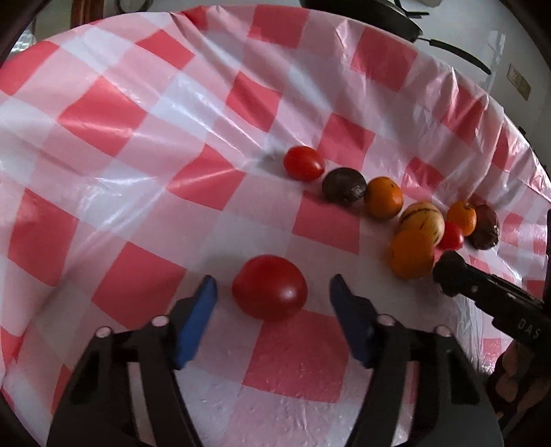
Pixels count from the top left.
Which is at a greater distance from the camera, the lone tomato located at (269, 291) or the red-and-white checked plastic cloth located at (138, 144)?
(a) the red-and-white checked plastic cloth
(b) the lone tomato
(a) the red-and-white checked plastic cloth
